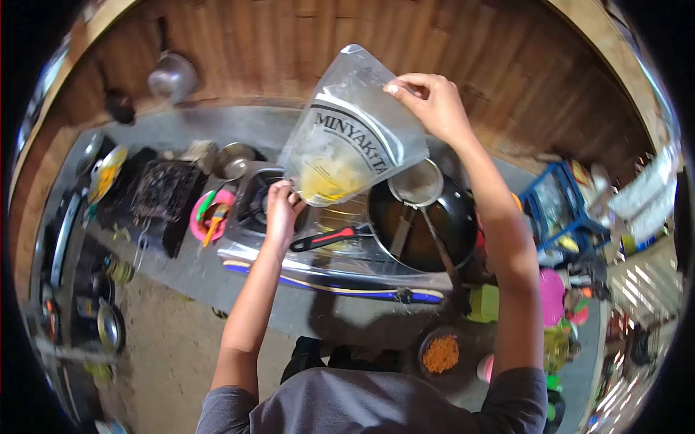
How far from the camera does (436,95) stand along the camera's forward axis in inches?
8.84

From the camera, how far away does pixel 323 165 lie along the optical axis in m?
0.38

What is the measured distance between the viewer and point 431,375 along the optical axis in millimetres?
562

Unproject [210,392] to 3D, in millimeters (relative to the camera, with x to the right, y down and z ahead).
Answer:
(-181, 219, 179)

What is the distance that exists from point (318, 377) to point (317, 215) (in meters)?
0.46

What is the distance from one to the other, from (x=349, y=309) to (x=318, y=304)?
98mm

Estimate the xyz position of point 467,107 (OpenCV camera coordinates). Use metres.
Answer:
(0.313, -0.312, 0.482)

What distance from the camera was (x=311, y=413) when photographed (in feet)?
0.58

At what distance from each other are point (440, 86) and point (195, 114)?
2.818 feet

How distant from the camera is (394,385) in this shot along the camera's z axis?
220 millimetres

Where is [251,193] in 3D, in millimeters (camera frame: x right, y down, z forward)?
(-310, -91, 645)

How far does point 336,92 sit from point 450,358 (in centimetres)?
79.3

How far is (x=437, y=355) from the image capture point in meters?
0.59

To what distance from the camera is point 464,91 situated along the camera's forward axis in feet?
1.47

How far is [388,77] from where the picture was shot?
25.2 centimetres

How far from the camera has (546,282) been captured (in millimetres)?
535
